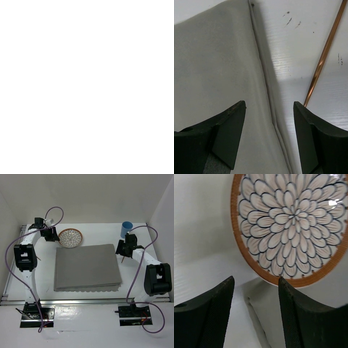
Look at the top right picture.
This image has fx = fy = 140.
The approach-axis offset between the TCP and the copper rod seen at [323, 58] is 3 inches.
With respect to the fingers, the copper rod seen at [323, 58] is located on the right.
